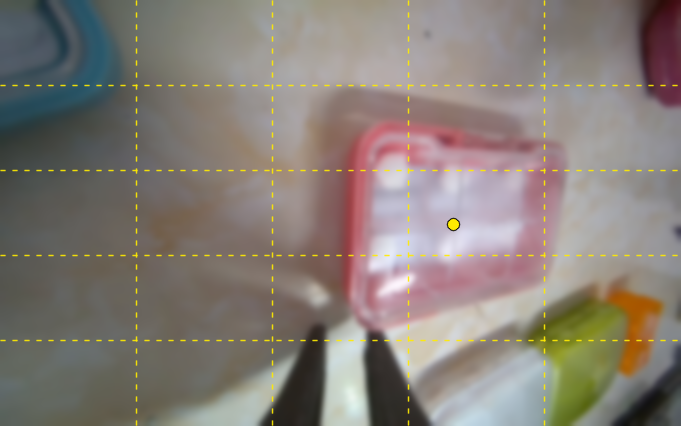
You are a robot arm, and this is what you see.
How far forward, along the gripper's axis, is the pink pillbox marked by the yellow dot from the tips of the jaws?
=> approximately 2.7 centimeters
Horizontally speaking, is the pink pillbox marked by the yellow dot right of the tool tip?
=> yep
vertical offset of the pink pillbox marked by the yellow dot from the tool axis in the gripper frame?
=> 3.5 centimeters up
